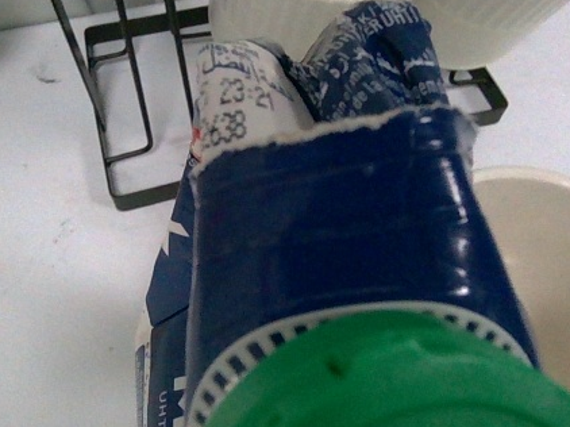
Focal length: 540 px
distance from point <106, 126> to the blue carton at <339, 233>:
27.0 centimeters.
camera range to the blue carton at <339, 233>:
5.6 centimeters.
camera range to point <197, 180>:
6.0 centimeters.
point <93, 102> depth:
29.1 centimeters.
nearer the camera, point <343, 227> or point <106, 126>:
Point <343, 227>.
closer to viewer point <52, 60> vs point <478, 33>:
Point <478, 33>.
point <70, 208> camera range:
27.6 centimeters.
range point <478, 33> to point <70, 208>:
21.1 centimeters.
